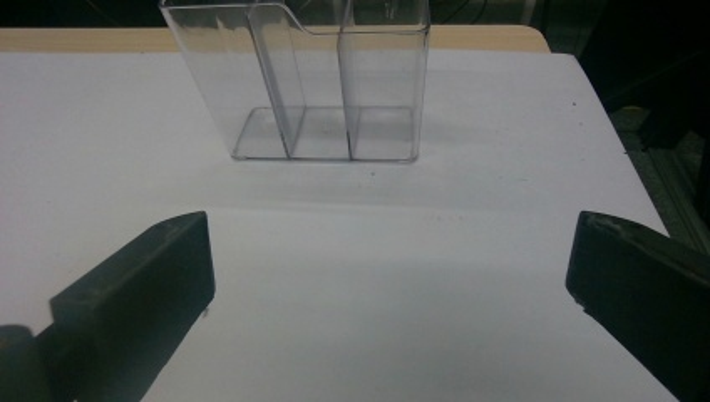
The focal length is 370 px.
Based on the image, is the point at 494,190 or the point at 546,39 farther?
the point at 546,39

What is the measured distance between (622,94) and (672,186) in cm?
28.6

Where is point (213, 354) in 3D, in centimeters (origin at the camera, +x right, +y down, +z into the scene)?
(-6.4, 7.0, 16.6)

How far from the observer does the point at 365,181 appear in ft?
0.74

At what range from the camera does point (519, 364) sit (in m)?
0.15

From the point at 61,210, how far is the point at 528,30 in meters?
0.43

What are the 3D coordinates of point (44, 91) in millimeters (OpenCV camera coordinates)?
(-280, -99, 327)

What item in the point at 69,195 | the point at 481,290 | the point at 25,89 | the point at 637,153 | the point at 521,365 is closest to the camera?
the point at 521,365

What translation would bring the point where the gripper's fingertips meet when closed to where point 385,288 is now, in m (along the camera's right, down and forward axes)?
(0.007, 0.037, 0.068)

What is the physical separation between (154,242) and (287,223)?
13.7 centimetres

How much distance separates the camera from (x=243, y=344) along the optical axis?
0.550 feet

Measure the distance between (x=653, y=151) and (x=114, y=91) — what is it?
133.6 centimetres

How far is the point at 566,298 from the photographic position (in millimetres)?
170

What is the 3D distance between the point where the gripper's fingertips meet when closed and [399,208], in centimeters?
10.1

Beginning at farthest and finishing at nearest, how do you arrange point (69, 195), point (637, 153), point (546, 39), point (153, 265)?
point (546, 39), point (637, 153), point (69, 195), point (153, 265)

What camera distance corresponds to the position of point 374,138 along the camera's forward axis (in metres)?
0.23

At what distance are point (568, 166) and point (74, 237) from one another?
30.2cm

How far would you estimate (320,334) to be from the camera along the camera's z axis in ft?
0.55

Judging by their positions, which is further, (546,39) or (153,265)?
(546,39)

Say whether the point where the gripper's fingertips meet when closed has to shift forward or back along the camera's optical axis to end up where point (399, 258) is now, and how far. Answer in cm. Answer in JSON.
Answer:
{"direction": "forward", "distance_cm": 7.8}

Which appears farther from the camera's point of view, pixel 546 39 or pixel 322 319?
pixel 546 39

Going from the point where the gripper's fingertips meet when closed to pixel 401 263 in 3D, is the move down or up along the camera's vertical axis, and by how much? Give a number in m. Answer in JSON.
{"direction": "down", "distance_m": 0.026}

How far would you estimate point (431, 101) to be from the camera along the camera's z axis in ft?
0.90

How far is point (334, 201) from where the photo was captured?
21.8cm

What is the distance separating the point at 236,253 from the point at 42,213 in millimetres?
139

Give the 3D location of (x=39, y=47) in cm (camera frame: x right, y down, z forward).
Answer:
(-37.1, -18.0, 42.7)

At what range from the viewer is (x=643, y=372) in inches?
5.84
